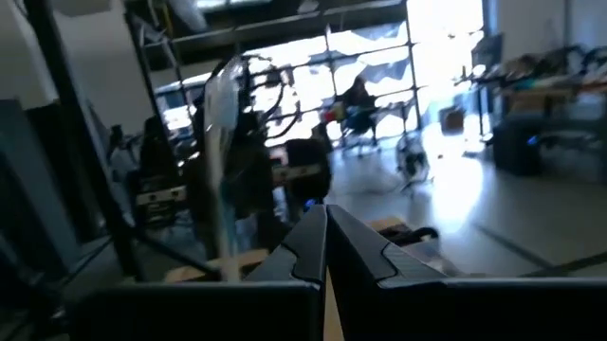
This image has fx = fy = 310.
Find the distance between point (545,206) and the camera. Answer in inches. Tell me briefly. The camera sees point (545,206) at a depth of 95.6 in.
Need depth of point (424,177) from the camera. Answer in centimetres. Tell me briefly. From where the picture was taken, point (424,177) is about 355.2 cm away.
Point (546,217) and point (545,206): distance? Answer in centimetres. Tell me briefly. Between point (546,217) and point (545,206), the distance is 21.2 cm.
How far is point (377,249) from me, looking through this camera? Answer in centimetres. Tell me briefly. Seen from the camera, point (377,249) lies at a depth of 7.2 cm.
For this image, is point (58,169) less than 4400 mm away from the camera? Yes
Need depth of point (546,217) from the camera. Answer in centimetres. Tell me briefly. Point (546,217) has a depth from the camera of 226.7 cm.
